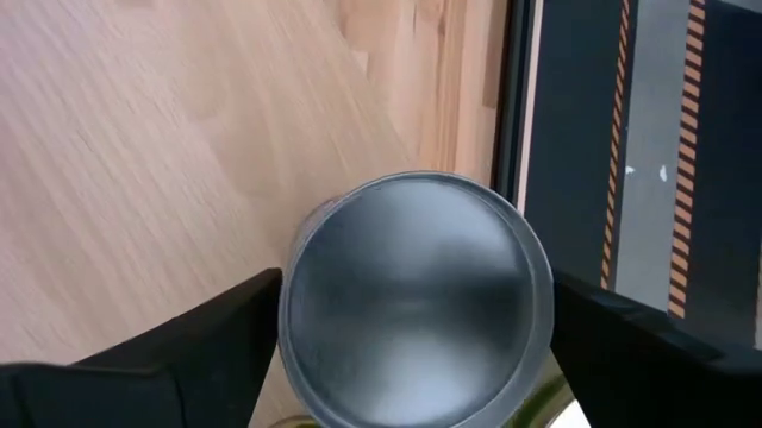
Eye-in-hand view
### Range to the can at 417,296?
4.3 inches from the camera.

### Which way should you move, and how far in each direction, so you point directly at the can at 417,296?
0.0 inches to the right and 0.2 inches down in the gripper's frame.

